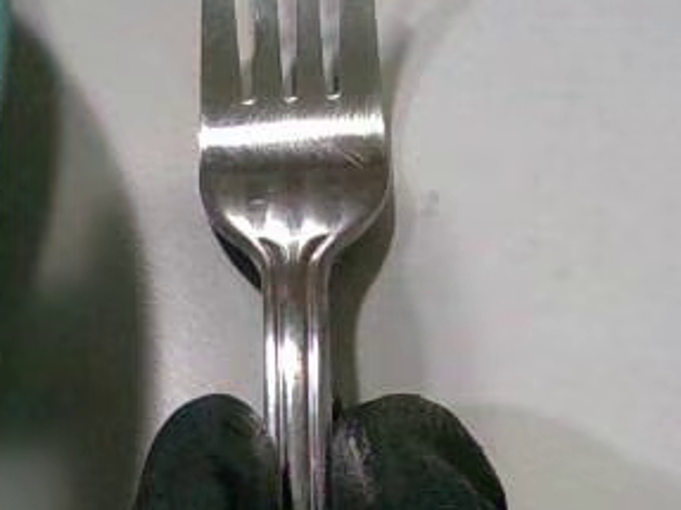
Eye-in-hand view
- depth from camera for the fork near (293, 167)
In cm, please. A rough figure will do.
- 12 cm
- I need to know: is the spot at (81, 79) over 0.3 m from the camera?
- no
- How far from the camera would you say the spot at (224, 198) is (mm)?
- 114 mm
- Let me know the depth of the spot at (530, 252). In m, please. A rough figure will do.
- 0.12 m
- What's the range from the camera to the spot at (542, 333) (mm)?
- 110 mm
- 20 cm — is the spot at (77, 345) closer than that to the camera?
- yes
